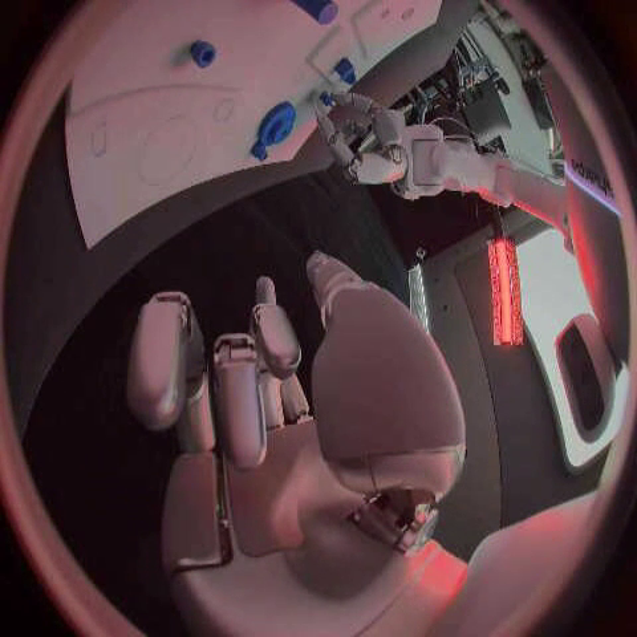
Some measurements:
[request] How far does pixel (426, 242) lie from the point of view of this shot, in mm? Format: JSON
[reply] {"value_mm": 2563}
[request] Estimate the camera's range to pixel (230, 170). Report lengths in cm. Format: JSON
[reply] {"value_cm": 21.0}
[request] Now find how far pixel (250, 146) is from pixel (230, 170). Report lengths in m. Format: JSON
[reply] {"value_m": 0.040}
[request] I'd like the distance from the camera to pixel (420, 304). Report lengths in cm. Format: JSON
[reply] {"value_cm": 239.7}
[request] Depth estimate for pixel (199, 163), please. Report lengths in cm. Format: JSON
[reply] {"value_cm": 15.1}
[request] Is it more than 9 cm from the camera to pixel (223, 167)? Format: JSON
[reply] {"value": true}
